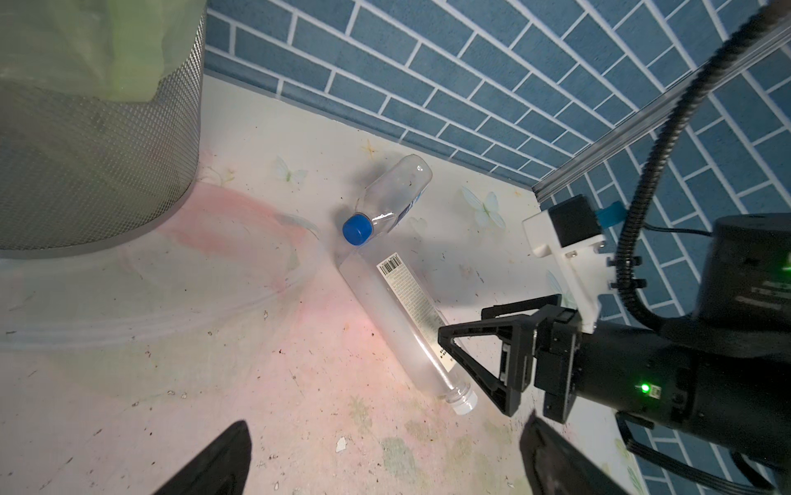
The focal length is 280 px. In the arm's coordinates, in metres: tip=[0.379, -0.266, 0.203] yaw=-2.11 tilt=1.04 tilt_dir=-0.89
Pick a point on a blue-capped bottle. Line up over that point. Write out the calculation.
Blue-capped bottle: pixel (391, 194)
Spot straight below the gripper: (269, 429)
Offset right in the image ≈ 0.092 m
Offset up in the image ≈ 0.237 m
Image right, in the arm's axes = (cos(yaw), sin(yaw)) = (cos(-2.11), sin(-2.11)) = (-0.513, -0.858)
Image up, in the arm's axes = (-sin(yaw), cos(yaw)) = (0.858, -0.513)
Move = offset right × image right + offset up × image up = 0.092 × (-0.513, -0.858) + 0.237 × (0.858, -0.513) = (0.156, -0.201) m
Goal = tip + move = (0.379, -0.266) + (0.156, -0.201) = (0.535, -0.467) m
Distance to move = √(0.156² + (-0.201)²) = 0.254 m
Already lined up (within 0.02 m)? 0.254 ≥ 0.02, so no
